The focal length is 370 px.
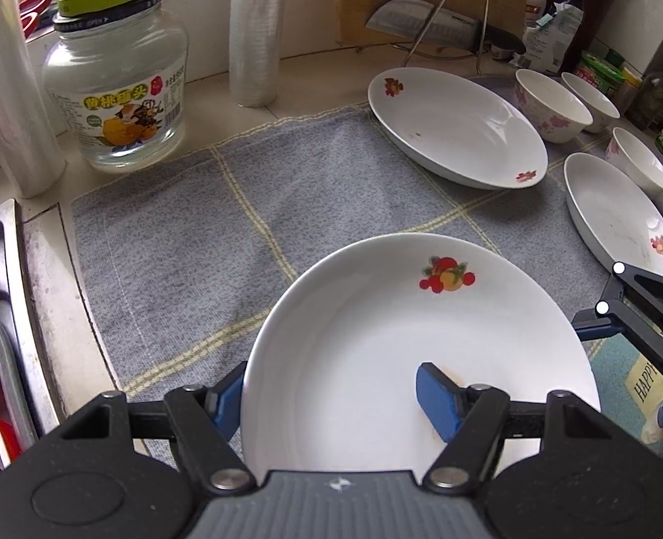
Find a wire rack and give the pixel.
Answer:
[439, 30]

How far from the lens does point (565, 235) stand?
0.980 ft

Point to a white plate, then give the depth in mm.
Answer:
(394, 345), 173 mm

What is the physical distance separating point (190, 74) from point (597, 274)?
44.9cm

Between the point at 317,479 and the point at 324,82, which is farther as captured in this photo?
the point at 324,82

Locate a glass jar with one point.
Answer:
(114, 95)

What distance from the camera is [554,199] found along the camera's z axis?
0.324 m

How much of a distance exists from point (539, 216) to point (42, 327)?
1.333 feet

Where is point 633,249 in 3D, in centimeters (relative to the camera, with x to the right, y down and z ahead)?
(32.5, -2.4, 30.5)

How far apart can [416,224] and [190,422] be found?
0.726 ft

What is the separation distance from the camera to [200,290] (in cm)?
21.6

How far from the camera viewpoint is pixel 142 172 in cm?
25.8

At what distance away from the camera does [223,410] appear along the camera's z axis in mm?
107

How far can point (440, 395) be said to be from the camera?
11.9 cm

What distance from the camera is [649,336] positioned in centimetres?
14.5

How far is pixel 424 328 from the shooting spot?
0.180m

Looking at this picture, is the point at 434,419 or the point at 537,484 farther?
the point at 434,419

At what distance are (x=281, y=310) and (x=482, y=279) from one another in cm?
10.7

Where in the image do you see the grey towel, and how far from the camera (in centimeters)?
[184,255], 22.6 centimeters

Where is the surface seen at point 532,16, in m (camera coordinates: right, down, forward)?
(0.354, -0.458, 0.481)

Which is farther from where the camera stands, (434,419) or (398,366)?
(398,366)
